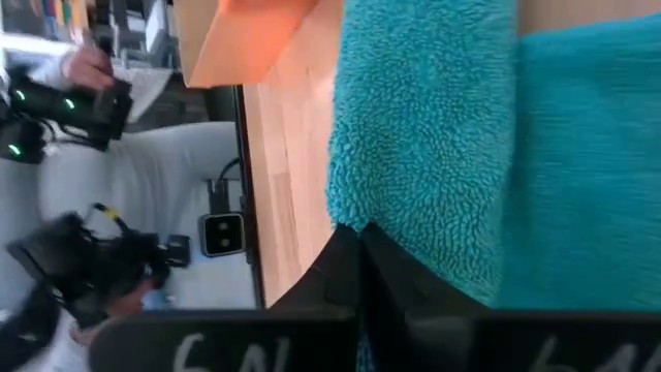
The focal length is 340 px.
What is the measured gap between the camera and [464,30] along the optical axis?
110mm

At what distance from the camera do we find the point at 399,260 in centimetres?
8.0

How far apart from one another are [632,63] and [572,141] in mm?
26

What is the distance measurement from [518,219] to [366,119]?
6.8 centimetres

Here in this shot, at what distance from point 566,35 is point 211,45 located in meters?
0.22

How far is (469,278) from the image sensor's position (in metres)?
0.10

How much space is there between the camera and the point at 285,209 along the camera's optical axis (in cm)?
31.2

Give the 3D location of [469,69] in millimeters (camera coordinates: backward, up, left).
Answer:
(-110, 39, -46)

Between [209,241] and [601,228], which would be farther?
[209,241]

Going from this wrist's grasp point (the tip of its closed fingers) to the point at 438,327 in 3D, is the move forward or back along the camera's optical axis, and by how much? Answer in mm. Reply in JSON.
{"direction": "back", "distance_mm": 67}

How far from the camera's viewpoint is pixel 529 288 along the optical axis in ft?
0.39

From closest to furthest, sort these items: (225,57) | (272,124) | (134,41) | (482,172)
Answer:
(482,172), (225,57), (272,124), (134,41)

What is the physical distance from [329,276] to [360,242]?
0.078ft

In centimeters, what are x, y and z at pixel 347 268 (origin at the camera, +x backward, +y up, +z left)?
(-7.7, -1.9, -0.4)

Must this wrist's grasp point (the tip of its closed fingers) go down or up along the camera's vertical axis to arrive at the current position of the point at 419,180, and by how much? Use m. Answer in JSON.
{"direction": "up", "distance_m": 0.021}

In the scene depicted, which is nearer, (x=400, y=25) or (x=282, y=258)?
(x=400, y=25)

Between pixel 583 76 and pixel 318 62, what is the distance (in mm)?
177

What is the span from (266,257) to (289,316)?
1.094 feet

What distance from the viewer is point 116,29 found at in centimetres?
224.8

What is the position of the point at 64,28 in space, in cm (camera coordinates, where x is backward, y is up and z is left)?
(-205.9, 98.1, 165.1)

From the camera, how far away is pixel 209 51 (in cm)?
25.2

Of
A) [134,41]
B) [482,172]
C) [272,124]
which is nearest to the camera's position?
[482,172]

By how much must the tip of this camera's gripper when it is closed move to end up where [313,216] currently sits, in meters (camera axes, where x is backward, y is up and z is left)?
(-0.163, -0.005, 0.025)

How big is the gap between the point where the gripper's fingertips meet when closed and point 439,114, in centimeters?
4.9

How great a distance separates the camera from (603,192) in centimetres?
10.5

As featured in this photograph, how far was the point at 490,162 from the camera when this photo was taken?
107 millimetres
